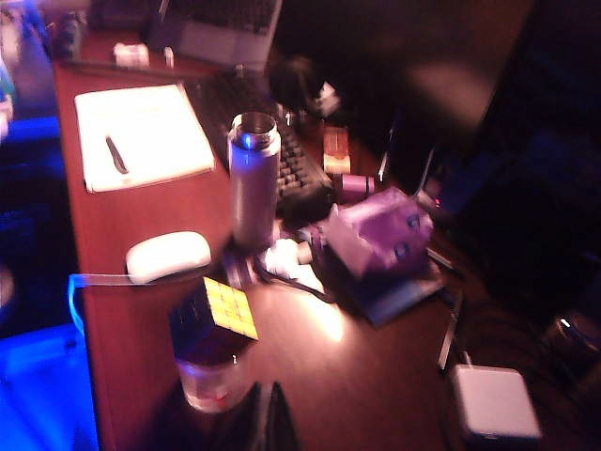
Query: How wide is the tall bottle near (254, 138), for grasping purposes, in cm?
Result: 6.2 centimeters
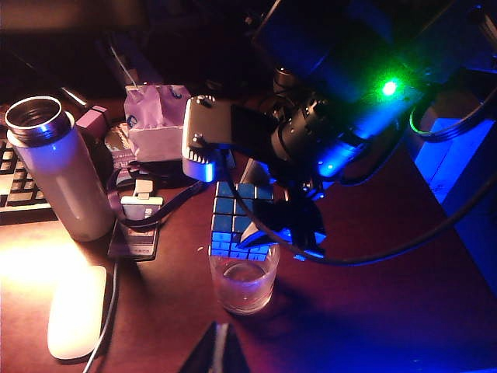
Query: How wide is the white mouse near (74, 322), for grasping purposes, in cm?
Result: 5.9 centimeters
